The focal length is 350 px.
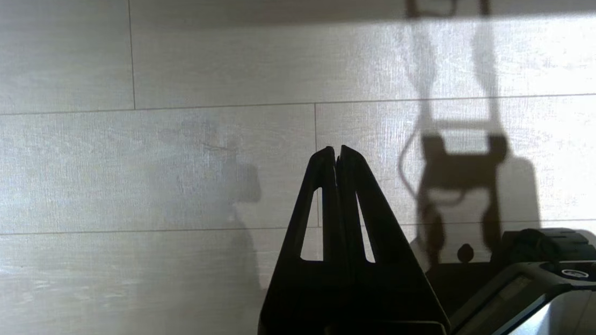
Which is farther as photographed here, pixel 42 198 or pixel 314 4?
pixel 42 198

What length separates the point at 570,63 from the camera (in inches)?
20.68

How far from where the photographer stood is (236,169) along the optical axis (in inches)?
22.28

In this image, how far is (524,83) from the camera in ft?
1.743

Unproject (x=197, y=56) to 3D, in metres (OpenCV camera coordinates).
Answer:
(-0.159, -0.176, 0.559)

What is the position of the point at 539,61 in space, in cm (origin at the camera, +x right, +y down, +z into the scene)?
(37.1, -16.3, 52.8)

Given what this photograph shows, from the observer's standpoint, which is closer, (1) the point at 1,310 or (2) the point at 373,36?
(2) the point at 373,36

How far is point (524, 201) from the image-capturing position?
543mm

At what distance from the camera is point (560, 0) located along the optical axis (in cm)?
52.0

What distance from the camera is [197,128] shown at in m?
0.566

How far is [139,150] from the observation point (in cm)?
57.4

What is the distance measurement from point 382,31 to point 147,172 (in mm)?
435

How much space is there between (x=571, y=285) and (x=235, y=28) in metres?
0.533

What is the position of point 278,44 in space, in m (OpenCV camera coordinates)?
(-0.030, -0.193, 0.550)

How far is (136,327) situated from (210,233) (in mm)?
214

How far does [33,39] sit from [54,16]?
0.051 meters

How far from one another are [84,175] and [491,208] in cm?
66.4

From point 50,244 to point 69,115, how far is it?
22.1 cm

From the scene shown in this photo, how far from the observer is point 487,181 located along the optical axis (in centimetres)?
54.5

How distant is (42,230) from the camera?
1.948ft
